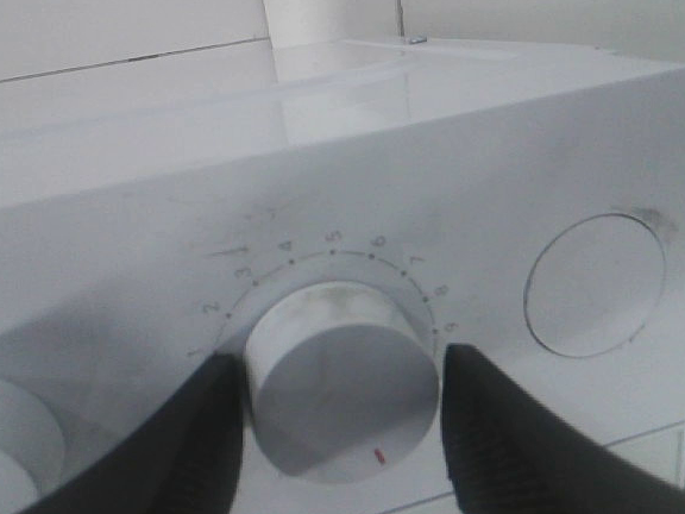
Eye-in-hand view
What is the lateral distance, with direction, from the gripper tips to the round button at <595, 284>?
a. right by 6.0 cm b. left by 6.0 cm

a

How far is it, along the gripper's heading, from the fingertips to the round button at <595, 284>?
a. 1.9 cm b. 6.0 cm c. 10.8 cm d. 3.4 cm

a

